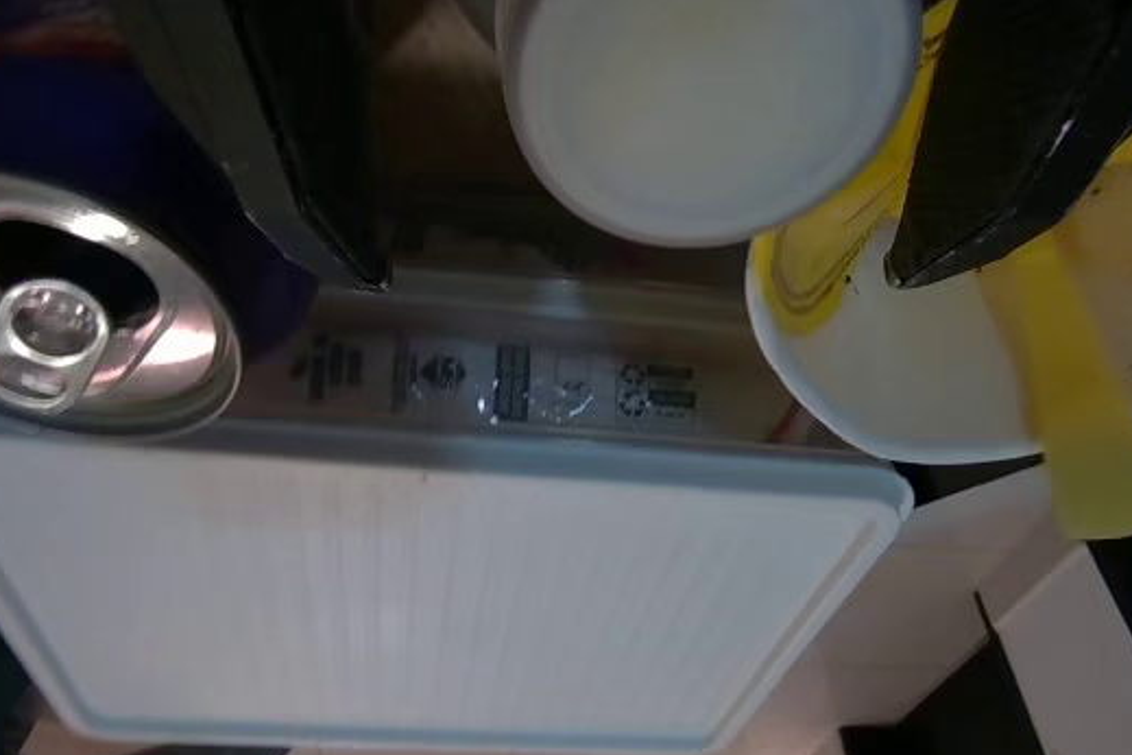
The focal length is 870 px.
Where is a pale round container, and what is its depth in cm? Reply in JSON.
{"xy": [709, 9], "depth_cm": 7.1}
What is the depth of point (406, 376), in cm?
21.1
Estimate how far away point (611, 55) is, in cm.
7.3
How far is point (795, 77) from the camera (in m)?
0.075
